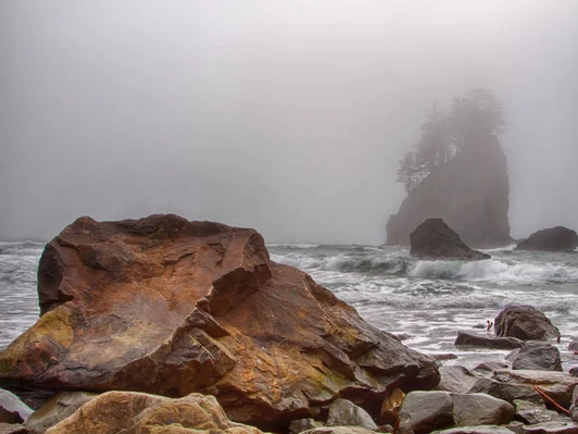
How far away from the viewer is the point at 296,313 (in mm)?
3861

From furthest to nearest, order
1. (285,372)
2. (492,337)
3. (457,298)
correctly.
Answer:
(457,298)
(492,337)
(285,372)

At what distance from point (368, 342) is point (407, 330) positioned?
385cm

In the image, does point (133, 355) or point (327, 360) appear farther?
point (327, 360)

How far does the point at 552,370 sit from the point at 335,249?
34776 millimetres

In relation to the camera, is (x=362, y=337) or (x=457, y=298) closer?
(x=362, y=337)

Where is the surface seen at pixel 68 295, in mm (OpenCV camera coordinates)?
(-1643, 585, 3611)

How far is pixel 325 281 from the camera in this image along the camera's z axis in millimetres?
16553

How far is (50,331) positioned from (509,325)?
603cm

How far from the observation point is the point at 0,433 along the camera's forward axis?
2505 mm

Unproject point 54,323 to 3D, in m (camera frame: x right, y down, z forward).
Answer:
(-1.55, 0.70, 3.20)

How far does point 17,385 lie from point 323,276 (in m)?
16.0

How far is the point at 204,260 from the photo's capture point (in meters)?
4.13

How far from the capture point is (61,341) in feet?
10.1

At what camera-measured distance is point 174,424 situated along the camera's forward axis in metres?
1.56

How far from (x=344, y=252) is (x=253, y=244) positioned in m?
29.0

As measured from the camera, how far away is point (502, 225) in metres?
47.2

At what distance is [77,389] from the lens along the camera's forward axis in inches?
109

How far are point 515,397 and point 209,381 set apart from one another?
2.09 m

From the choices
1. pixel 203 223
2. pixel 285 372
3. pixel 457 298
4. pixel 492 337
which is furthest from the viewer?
pixel 457 298

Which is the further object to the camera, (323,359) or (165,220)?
(165,220)

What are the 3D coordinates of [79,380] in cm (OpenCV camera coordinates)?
(-119, 93, 275)

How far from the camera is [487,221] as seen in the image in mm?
46781
